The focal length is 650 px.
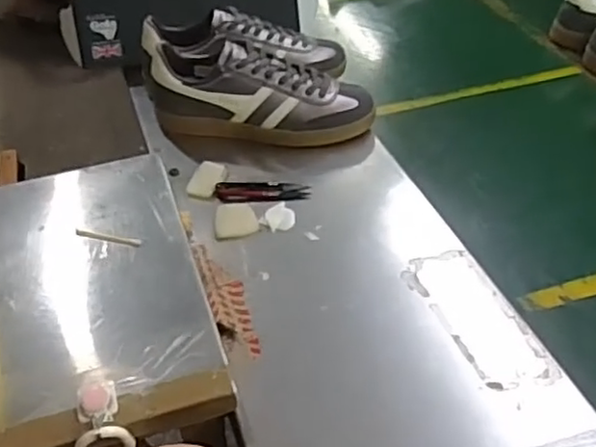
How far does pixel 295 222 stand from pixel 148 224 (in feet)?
0.49

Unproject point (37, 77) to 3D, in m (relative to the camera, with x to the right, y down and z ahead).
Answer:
(-0.905, -0.505, 2.175)

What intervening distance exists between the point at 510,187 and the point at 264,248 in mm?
304

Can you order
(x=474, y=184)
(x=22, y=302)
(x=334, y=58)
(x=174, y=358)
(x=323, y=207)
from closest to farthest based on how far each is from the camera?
1. (x=174, y=358)
2. (x=22, y=302)
3. (x=323, y=207)
4. (x=474, y=184)
5. (x=334, y=58)

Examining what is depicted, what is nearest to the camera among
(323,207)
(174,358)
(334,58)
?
(174,358)

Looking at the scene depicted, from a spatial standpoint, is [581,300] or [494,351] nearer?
[494,351]

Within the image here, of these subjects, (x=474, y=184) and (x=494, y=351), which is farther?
(x=474, y=184)

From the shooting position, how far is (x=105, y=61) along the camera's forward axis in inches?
34.59

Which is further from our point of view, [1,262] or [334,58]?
[334,58]

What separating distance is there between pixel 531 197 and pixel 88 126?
163.6cm

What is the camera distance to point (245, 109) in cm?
75.5

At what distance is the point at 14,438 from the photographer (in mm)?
472

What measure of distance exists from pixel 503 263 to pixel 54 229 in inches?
17.97

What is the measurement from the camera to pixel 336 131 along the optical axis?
30.62 inches

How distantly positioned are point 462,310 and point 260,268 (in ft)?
0.64

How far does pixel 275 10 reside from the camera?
0.93m

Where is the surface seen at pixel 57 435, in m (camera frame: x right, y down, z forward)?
(-0.175, 0.154, 0.470)

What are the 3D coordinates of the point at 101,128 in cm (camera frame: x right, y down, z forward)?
(-63.7, -30.7, 205.3)

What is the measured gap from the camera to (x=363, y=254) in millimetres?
642

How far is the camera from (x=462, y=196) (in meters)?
0.75

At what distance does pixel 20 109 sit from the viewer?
2.06m

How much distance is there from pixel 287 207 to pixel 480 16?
2.070 ft

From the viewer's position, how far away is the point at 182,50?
31.53 inches
